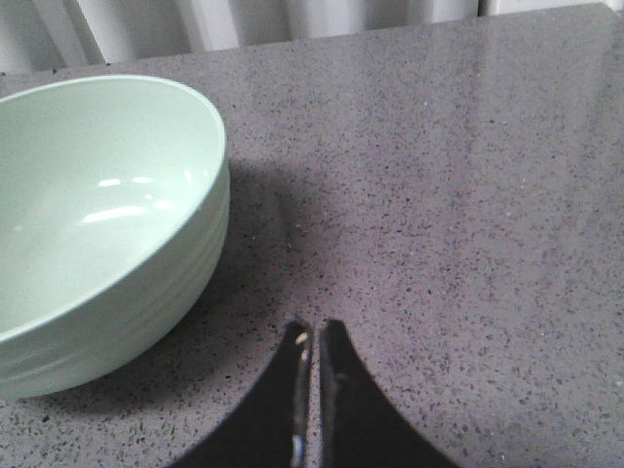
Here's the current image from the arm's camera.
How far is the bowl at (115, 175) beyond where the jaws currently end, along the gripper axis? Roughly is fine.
It's 22 cm.
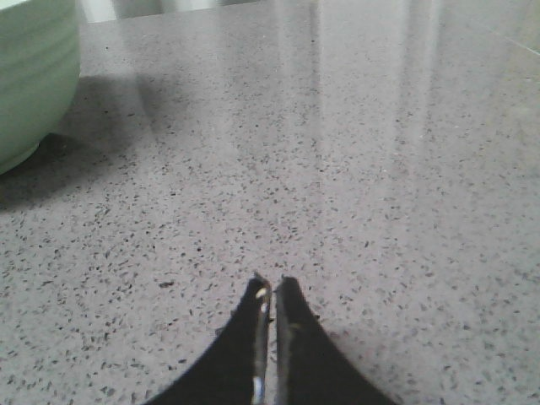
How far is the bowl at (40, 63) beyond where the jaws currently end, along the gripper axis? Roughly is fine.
It's 13 cm.
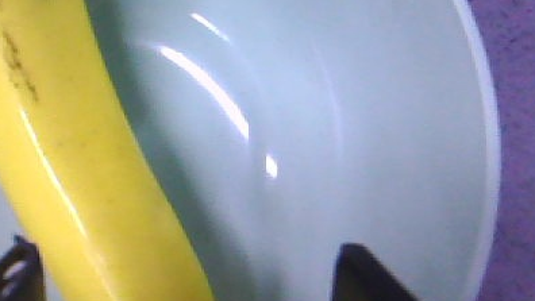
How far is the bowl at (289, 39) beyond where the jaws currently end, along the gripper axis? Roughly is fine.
It's 12 cm.
